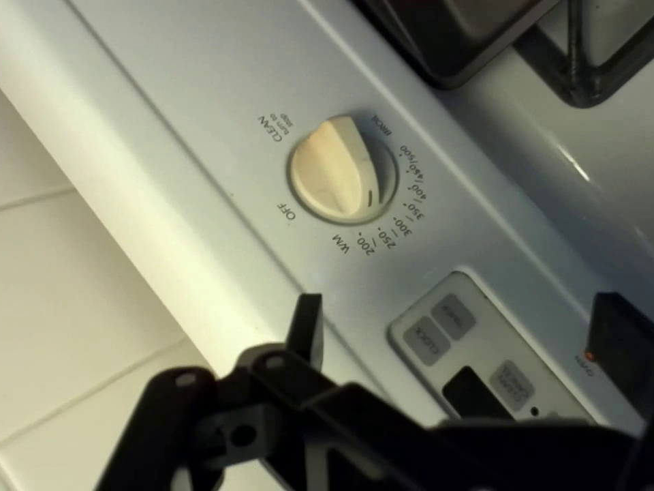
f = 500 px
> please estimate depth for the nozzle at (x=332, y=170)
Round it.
Approx. 23 cm
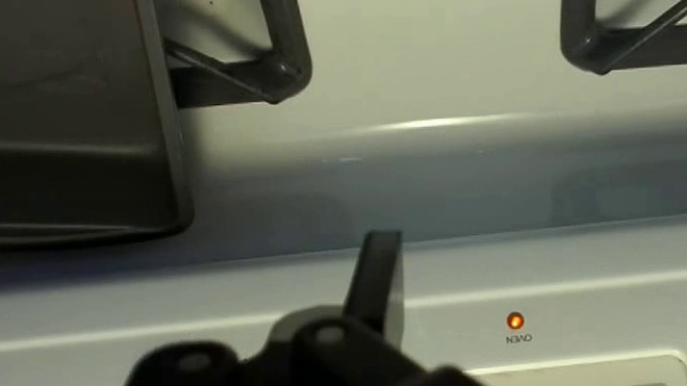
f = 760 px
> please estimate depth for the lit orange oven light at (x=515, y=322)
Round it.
Approx. 34 cm
